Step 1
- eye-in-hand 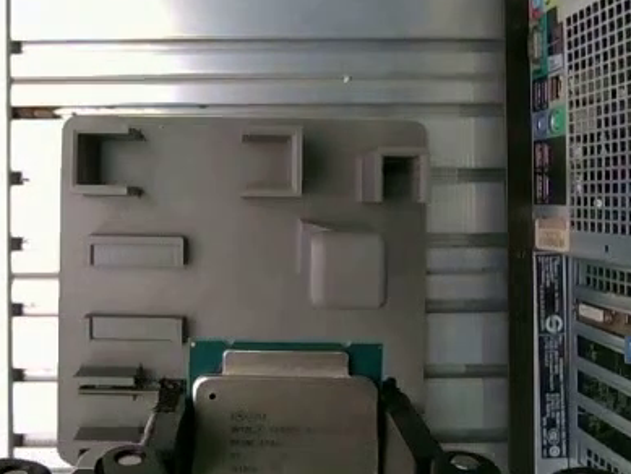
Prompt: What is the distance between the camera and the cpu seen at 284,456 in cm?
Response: Somewhere near 14.7 centimeters.

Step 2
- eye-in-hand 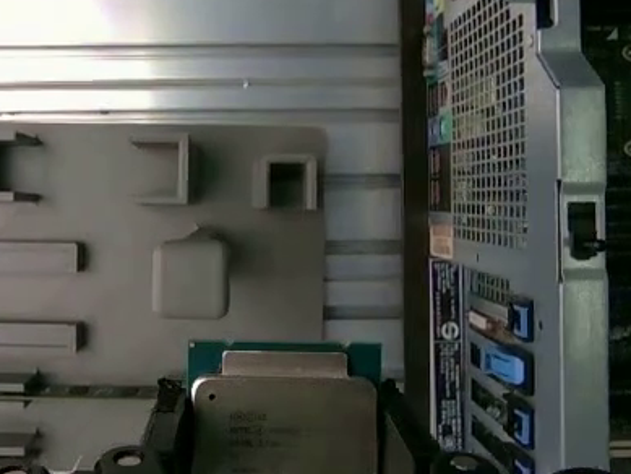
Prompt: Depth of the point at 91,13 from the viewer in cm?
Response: I'd say 37.0 centimeters.

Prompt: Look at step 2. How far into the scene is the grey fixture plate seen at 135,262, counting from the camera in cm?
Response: Estimated at 37.5 centimeters.

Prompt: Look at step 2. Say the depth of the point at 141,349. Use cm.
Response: Around 37.9 centimeters.

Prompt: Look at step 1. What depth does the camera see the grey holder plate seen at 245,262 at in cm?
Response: Close to 38.3 centimeters.

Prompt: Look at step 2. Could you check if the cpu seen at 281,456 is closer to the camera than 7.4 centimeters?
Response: No

